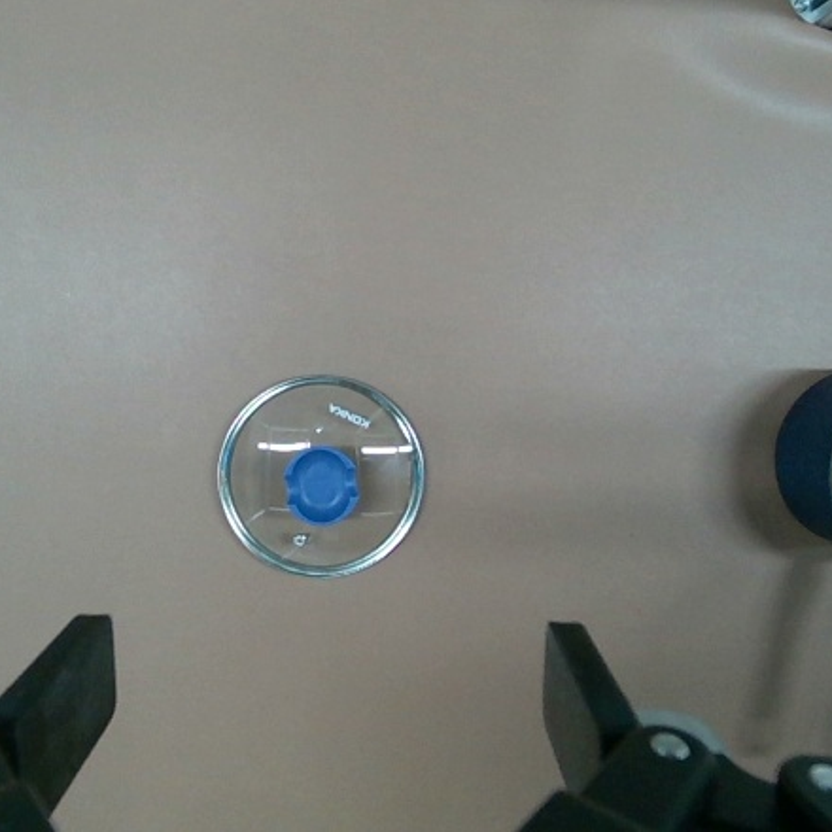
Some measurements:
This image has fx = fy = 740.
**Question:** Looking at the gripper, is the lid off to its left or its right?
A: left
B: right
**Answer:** A

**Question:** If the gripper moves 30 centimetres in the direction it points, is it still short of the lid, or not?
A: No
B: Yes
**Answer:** B

